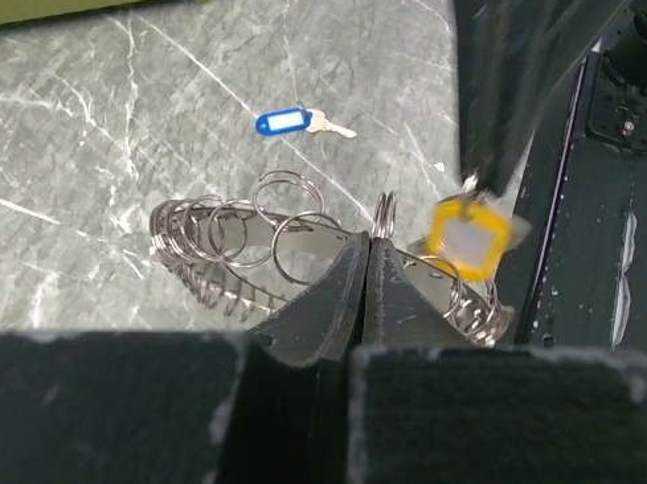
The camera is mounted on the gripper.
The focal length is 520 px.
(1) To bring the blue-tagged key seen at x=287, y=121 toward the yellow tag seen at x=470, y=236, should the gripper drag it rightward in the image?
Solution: Yes
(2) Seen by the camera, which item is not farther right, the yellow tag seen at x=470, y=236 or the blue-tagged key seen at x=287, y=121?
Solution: The blue-tagged key
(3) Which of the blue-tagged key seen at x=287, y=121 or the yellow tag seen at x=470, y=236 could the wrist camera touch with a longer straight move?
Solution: The blue-tagged key
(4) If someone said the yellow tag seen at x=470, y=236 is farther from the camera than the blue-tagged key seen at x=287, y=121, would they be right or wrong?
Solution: Wrong
